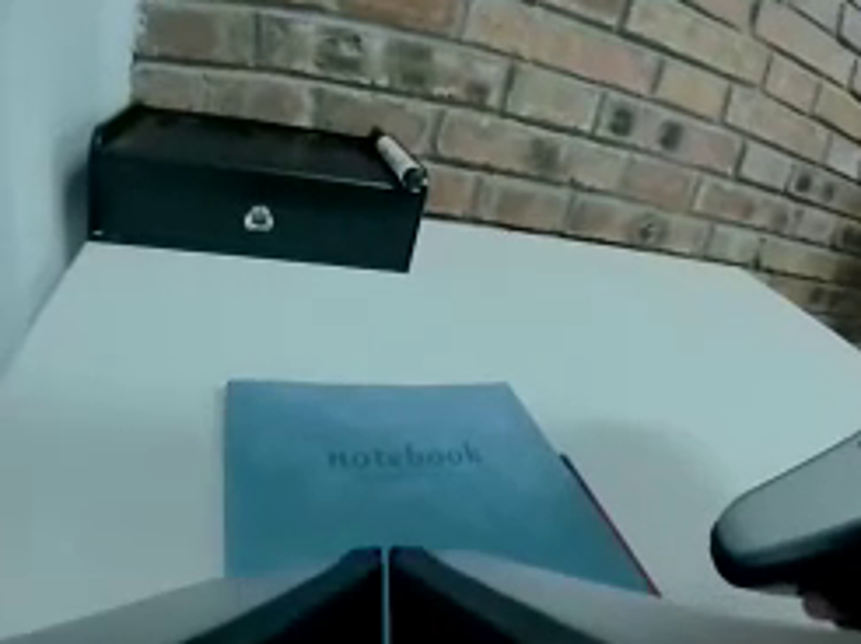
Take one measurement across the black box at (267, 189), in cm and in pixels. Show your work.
Real size ≈ 23.2 cm
Endpoints: (93, 170), (420, 206)
Size in pixels = √((420 − 93)² + (206 − 170)²) = 329 px
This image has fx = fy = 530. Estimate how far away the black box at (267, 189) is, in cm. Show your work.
Distance = focal length × real size ÷ size in pixels = 530 × 23.2 ÷ 329 = 37.4 cm
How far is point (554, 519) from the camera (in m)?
0.201
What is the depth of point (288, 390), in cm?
24.7
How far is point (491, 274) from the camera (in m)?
0.451
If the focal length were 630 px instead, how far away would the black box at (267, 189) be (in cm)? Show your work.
Distance = focal length × real size ÷ size in pixels = 630 × 23.2 ÷ 329 = 44.4 cm
